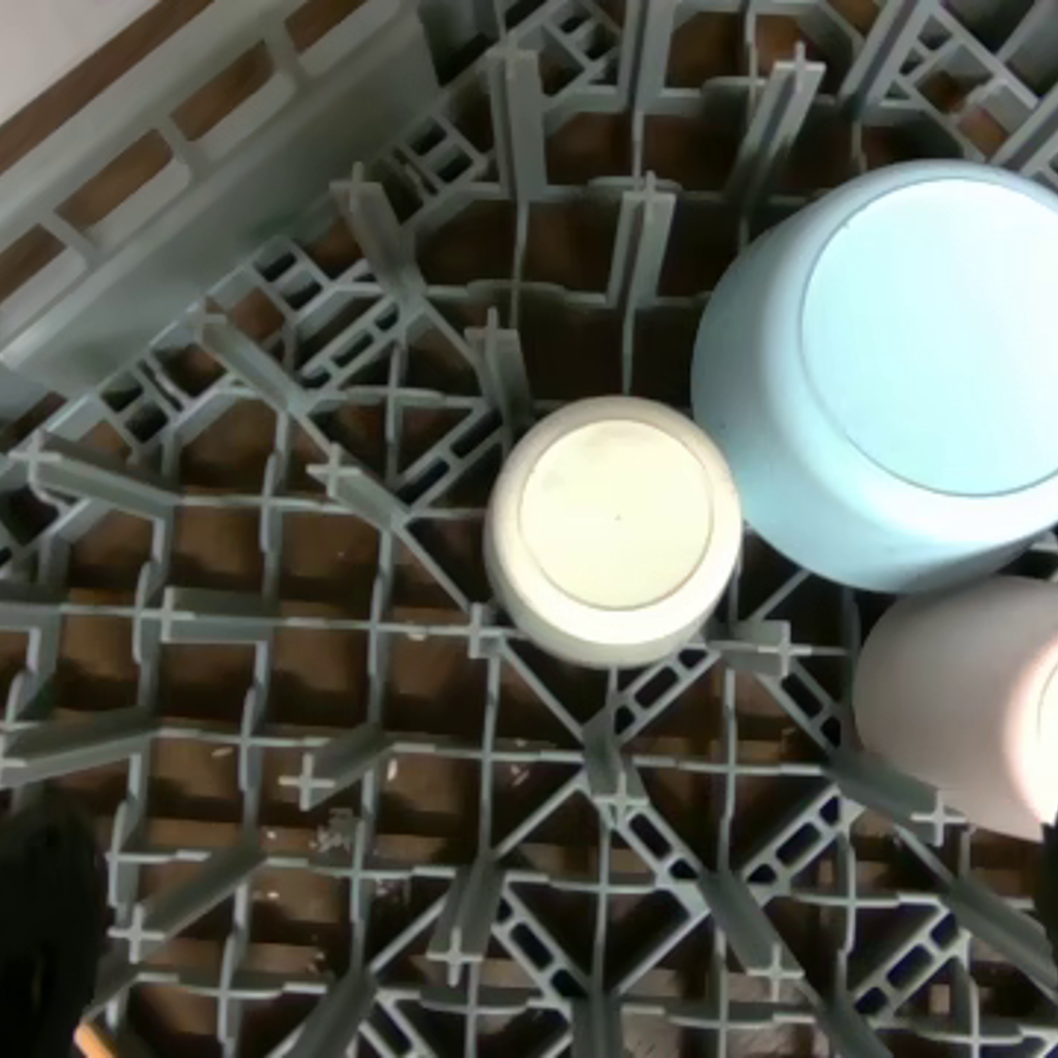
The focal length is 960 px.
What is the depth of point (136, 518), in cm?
32.5
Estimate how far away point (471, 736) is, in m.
0.32
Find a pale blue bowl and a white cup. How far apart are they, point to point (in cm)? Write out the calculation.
Pale blue bowl: at (921, 348), depth ≈ 23.2 cm
White cup: at (1038, 686), depth ≈ 22.0 cm
Difference in the image plane ≈ 8.4 cm
Depth difference = 23.2 - 22.0 = 1.2 cm
Straight-line distance = √(difference in the image plane² + depth difference²) = √(8.4² + 1.2²) = 8.5 cm
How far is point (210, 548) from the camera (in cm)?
32.5
